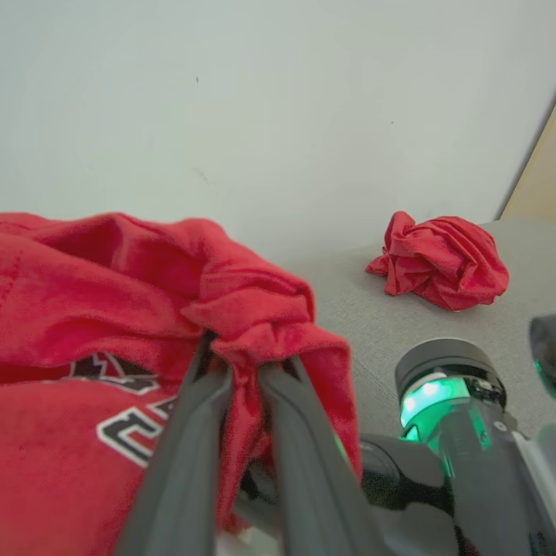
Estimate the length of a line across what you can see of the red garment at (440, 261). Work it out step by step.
Physical size ≈ 12.7 cm
Endpoints: (430, 301), (452, 217)
Size in pixels = √((452 - 430)² + (301 - 217)²) = 87 px
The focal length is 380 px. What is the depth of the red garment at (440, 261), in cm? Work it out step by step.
Depth = focal length · physical size / size in pixels = 380 · 12.7 / 87 = 55.5 cm
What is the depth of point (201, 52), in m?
0.64
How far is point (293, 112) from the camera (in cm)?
78.9
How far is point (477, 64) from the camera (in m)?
1.01
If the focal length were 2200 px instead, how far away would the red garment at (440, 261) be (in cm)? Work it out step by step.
Depth = focal length · physical size / size in pixels = 2200 · 12.7 / 87 = 321.1 cm
